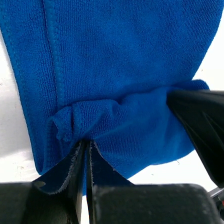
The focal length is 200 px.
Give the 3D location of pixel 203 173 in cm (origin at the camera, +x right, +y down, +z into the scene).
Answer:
(16.2, 11.0, 35.8)

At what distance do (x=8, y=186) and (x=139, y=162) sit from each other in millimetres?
149

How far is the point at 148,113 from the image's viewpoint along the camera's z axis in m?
0.165

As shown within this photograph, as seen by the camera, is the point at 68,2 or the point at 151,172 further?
the point at 151,172

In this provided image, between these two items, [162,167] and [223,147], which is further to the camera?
[162,167]

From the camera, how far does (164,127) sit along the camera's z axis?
18.2cm

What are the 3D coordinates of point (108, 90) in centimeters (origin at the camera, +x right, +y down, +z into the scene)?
(-0.3, -1.6, 14.9)

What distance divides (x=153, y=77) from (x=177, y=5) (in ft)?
0.183

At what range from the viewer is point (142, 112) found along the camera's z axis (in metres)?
0.161

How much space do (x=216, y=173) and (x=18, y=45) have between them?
16.1cm

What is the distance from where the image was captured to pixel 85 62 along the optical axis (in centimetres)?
13.3

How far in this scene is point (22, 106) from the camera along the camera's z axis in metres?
0.129

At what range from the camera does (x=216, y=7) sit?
6.08 inches

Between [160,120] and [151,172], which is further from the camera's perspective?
[151,172]

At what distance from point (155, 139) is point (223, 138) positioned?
0.055m

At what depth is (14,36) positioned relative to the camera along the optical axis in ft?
0.353

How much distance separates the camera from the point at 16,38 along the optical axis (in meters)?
0.109
